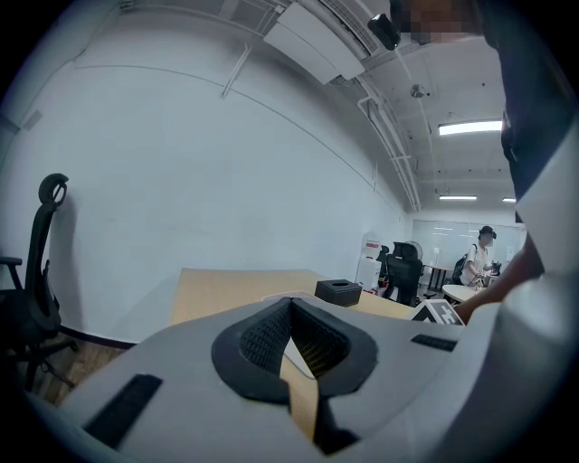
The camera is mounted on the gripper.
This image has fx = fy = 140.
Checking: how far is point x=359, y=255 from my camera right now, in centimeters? Point x=359, y=255 sits about 201.8 cm away.
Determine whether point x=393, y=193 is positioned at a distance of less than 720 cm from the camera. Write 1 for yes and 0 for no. 1
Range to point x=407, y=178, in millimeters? Close to 2414 mm.
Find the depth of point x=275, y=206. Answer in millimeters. Roughly 1093 mm from the viewpoint.
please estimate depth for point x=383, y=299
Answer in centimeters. The camera is 68.8 cm from point x=383, y=299.
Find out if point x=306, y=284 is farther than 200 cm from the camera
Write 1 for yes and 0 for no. 0
